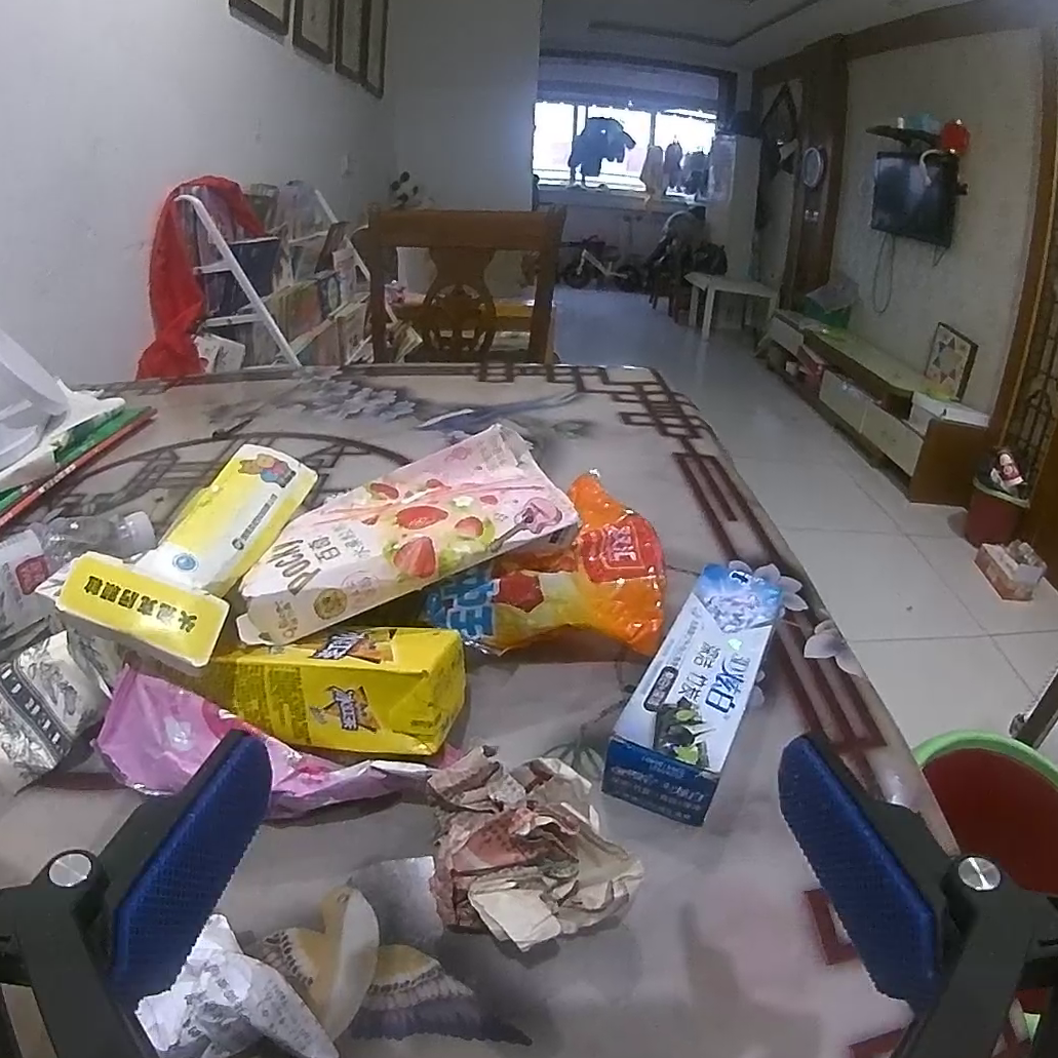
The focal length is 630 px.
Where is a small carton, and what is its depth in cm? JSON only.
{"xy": [674, 732], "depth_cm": 24.3}
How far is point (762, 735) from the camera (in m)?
0.290
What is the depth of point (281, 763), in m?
0.223
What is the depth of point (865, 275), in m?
3.028
